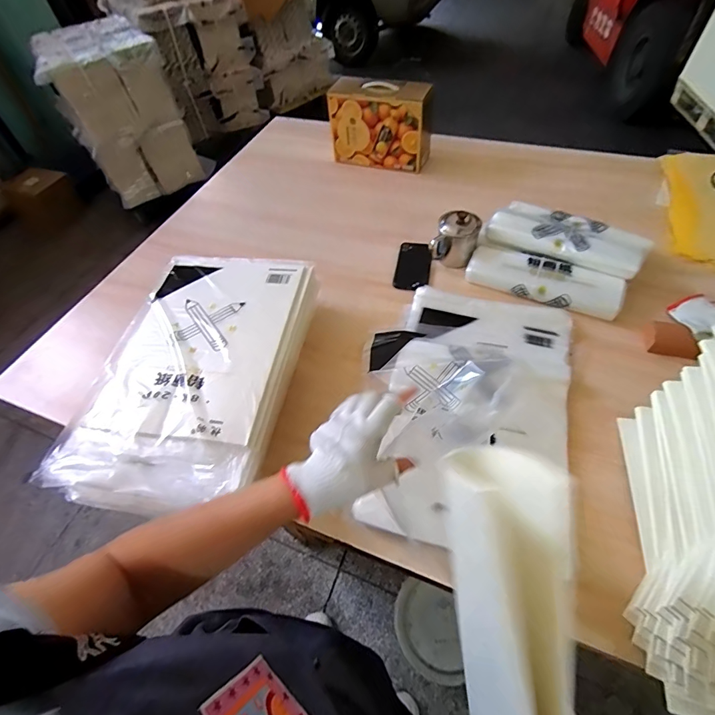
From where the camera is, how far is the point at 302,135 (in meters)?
1.14

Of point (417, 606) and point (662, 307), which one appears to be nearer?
point (662, 307)

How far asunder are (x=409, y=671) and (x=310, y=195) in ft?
4.39

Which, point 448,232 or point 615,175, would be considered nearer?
point 448,232

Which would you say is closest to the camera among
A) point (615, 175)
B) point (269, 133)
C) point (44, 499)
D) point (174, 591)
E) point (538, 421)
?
point (174, 591)

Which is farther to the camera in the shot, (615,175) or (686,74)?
(686,74)

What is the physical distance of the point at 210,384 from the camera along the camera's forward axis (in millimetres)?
595

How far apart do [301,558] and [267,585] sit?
125 millimetres

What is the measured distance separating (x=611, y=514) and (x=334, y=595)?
0.91 metres

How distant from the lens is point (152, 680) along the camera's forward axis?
21.8 centimetres

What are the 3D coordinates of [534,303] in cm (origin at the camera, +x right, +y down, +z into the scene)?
(35.2, -10.8, 77.5)

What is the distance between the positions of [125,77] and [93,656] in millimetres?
2173

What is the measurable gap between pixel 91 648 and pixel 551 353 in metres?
0.71

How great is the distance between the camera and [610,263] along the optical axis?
2.419 ft

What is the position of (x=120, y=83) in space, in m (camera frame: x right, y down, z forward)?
(-1.040, -1.204, 1.712)

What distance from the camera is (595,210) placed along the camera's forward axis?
92.4 cm

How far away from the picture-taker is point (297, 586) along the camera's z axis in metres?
1.21

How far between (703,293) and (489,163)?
0.57 metres

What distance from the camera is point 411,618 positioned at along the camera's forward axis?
0.97 m

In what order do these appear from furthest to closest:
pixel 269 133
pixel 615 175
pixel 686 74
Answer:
pixel 686 74
pixel 269 133
pixel 615 175

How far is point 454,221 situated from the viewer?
82.7cm

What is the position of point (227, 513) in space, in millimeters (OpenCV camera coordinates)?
(-121, 146, 364)

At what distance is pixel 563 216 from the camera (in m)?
0.83
